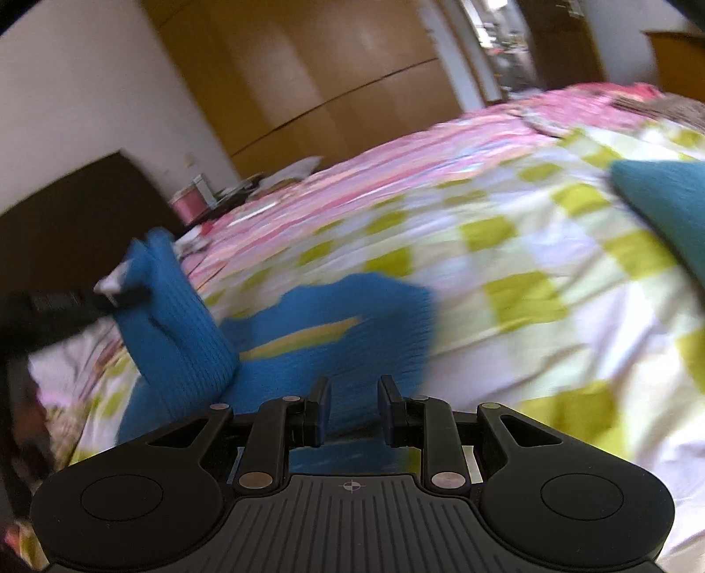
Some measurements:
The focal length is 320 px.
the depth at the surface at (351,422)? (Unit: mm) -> 181 mm
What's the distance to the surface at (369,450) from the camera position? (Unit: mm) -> 169 mm
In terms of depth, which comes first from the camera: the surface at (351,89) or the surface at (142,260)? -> The surface at (142,260)
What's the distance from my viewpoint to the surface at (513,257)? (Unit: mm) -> 253 mm
